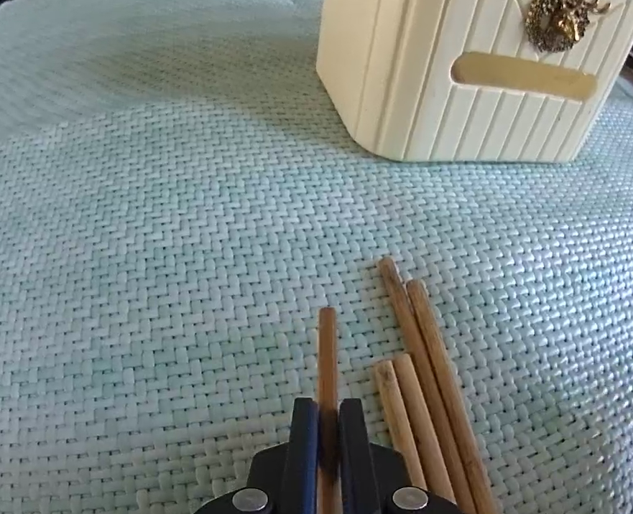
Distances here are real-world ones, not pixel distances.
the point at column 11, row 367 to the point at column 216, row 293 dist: 8.5 cm
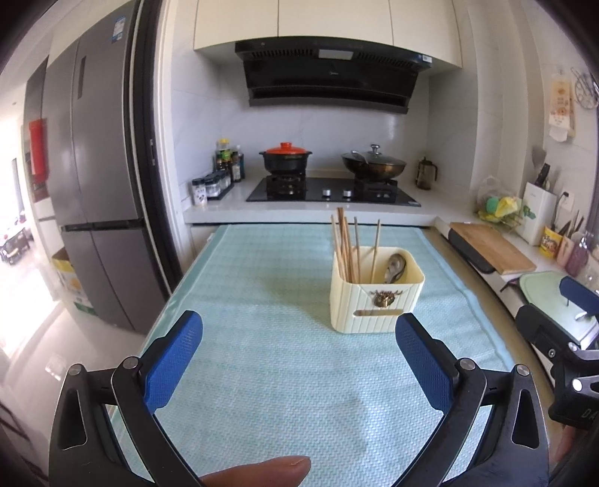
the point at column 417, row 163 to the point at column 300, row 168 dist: 78.8 cm
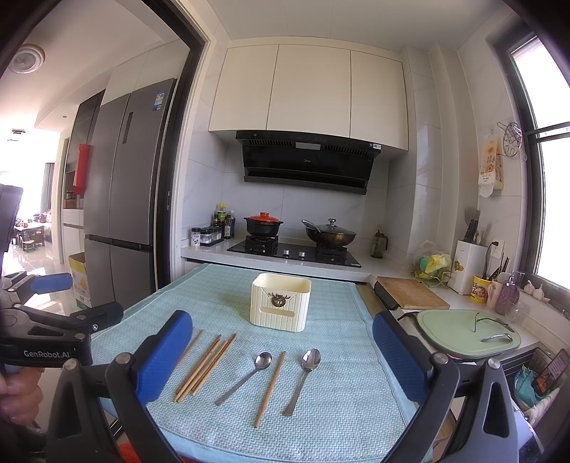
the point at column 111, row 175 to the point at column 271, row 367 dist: 149.9 cm
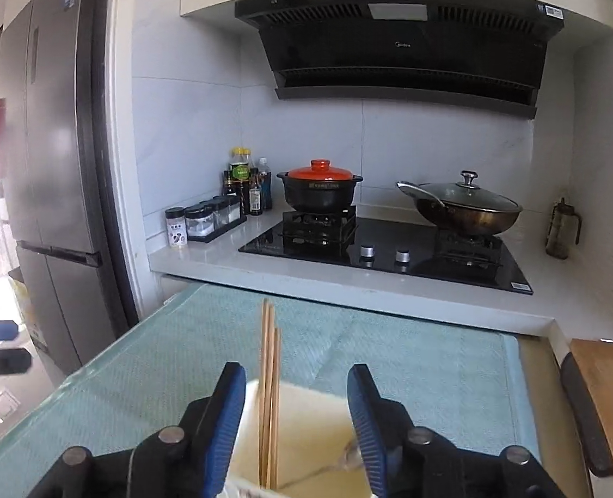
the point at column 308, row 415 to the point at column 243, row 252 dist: 60.3 cm
